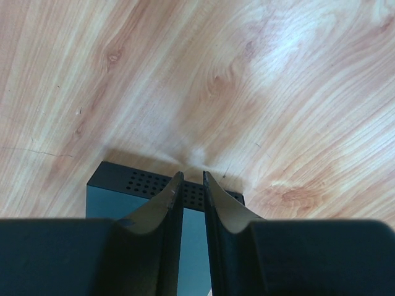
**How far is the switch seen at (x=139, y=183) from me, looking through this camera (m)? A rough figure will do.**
Depth: 0.15 metres.

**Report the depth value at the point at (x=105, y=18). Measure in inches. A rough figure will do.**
Maybe 5 inches.

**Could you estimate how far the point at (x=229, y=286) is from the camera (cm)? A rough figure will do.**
6 centimetres.

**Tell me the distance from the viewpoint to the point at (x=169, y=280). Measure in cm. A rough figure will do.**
Close to 7 centimetres.

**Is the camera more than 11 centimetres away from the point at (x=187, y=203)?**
Yes

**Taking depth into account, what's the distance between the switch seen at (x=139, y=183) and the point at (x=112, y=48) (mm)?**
Somewhere around 80 millimetres.

